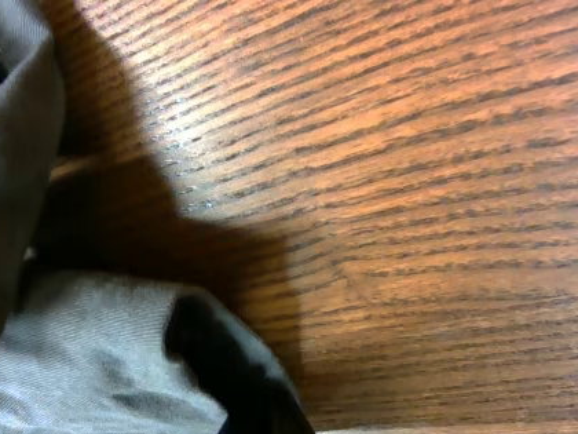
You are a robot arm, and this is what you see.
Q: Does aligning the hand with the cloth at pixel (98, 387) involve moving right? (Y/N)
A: N.
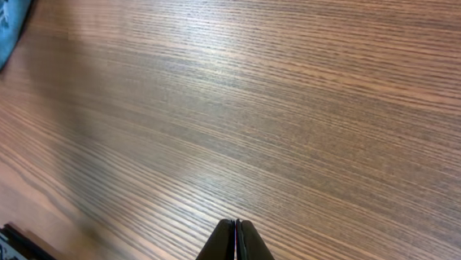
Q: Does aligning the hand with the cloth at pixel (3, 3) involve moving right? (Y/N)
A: N.
